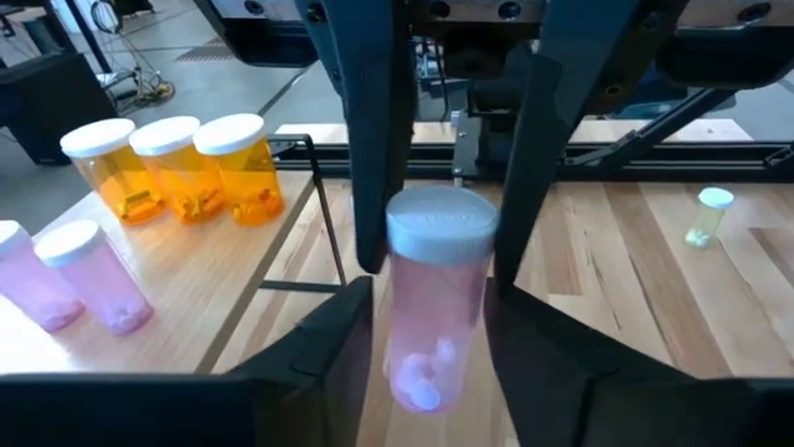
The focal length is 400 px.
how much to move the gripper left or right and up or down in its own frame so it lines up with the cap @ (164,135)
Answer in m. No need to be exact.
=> Left 0.17 metres, up 0.02 metres.
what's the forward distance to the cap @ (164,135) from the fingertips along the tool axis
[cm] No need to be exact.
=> 17 centimetres.
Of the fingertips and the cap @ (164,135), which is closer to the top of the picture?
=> The cap @ (164,135).
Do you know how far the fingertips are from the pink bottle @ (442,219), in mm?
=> 23 millimetres.
